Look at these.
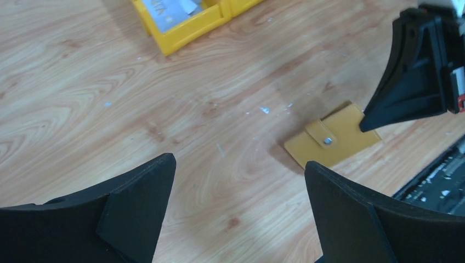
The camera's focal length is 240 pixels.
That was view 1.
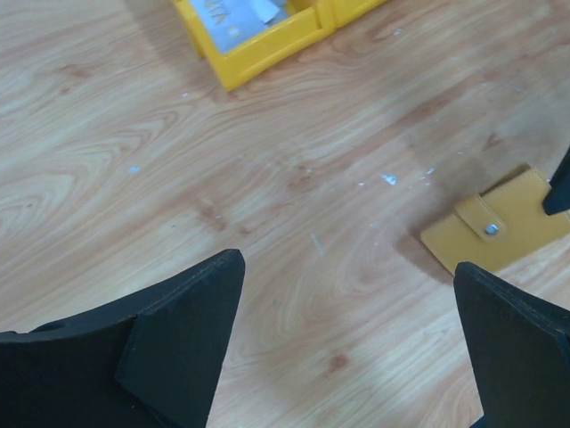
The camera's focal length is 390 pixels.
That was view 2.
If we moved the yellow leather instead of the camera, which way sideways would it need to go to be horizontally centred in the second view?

left

